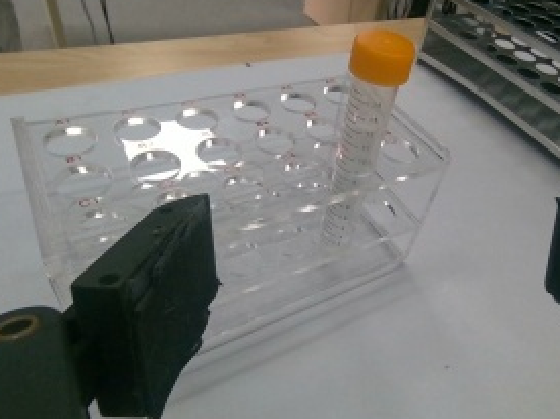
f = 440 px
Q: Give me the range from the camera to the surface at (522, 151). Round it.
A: It's roughly 32 cm from the lens.
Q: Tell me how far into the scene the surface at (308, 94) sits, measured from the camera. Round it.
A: Roughly 21 cm.
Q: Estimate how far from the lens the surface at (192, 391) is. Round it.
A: Somewhere near 18 cm.
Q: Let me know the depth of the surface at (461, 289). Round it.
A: Roughly 22 cm from the viewpoint.
